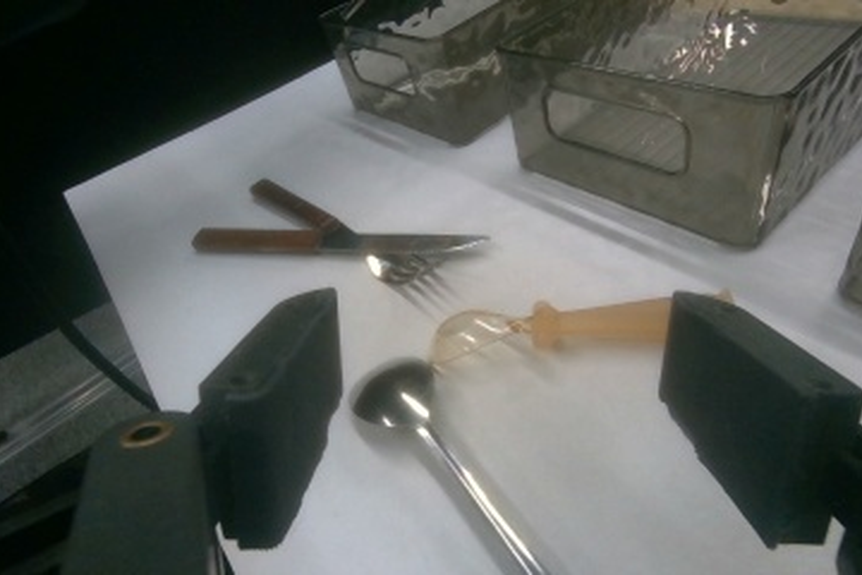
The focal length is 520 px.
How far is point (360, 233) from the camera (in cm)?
30.9
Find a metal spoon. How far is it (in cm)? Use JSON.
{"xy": [393, 401], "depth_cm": 21.1}
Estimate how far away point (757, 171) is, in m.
0.211
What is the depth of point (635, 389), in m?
0.205
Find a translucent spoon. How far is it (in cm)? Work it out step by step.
Position in the image: (633, 322)
Edges: (548, 304), (552, 345)
Apparent span = sqrt((552 - 548)^2 + (345 - 304)^2) = 41 px
Physical span ≈ 1.7 cm
Depth = focal length * physical span / apparent span = 520 * 1.7 / 41 = 21.6 cm
